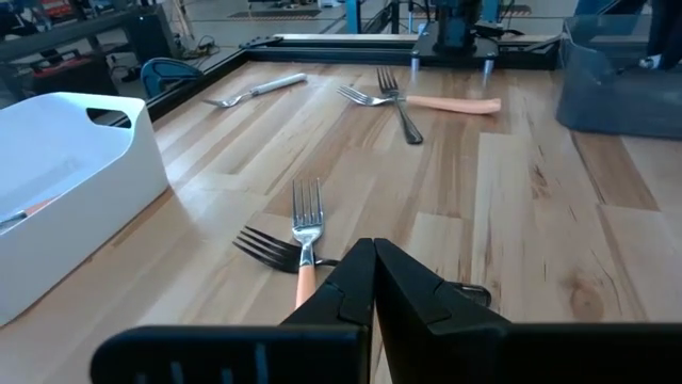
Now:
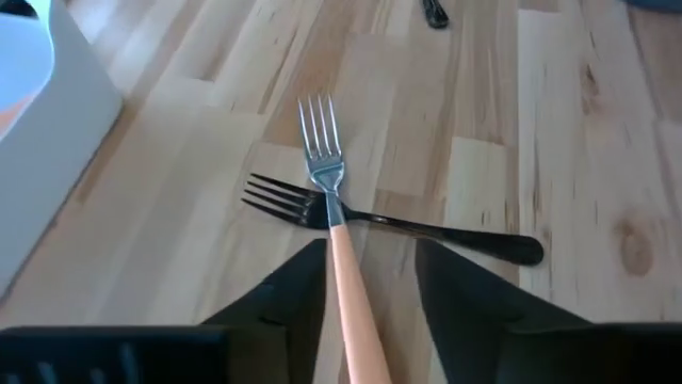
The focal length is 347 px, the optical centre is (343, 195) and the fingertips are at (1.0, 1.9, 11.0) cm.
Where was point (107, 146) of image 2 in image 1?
[146, 213]
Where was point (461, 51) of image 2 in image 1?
[431, 157]
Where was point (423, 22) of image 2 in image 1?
[403, 141]
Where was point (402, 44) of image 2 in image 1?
[384, 153]
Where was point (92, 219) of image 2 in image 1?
[118, 258]
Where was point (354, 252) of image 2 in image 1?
[316, 287]
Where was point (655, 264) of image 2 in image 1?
[606, 312]
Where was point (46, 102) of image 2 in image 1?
[115, 169]
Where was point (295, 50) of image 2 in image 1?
[302, 156]
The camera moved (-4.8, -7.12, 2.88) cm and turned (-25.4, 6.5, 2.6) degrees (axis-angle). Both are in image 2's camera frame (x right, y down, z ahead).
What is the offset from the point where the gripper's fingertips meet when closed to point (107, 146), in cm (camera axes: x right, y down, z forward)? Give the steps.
Match in image 1: (146, 213)
Lens distortion: small
Corrected for the turn = (146, 213) rotated by (25.4, -6.5, -2.6) degrees = (69, 58)
Disparity in y = 58 - 146 = -88 px
Pixels from centre = 58 - 195 = -137 px
Depth = (focal length × move down - pixels from centre × move ahead) / disparity = (347 × (-7.12) - (-137) × 2.88) / (-88) = (-2470.64 - (-394.56)) / (-88) = -2076.08 / (-88) = 23.6 cm
Right of the camera ≈ -16.3 cm
Down from the camera ≈ -3.4 cm
From the fingertips = (right, down, depth) - fingertips = (-16.3, -3.4, 23.6) - (1.0, 1.9, 11.0) = (-17.3, -5.3, 12.6) cm
Between the fingers? no
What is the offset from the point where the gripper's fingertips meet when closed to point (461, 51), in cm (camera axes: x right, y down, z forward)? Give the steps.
Match in image 1: (431, 157)
Lens distortion: small
Corrected for the turn = (431, 157) rotated by (25.4, -6.5, -2.6) degrees = (395, -20)
Disparity in y = -20 - 51 = -71 px
Pixels from centre = -20 - 195 = -215 px
Depth = (focal length × move down - pixels from centre × move ahead) / disparity = (347 × (-7.12) - (-215) × 2.88) / (-71) = (-2470.64 - (-619.2)) / (-71) = -1851.44 / (-71) = 26.1 cm
Right of the camera = (x - centre x) × depth / focal length = (461 - 343) × 26.1 / 347 = 8.9 cm
Down from the camera = (y - centre y) × depth / focal length = (51 - 195) × 26.1 / 347 = -10.8 cm
From the fingertips = (right, down, depth) - fingertips = (8.9, -10.8, 26.1) - (1.0, 1.9, 11.0) = (7.9, -12.7, 15.1) cm
Between the fingers? no
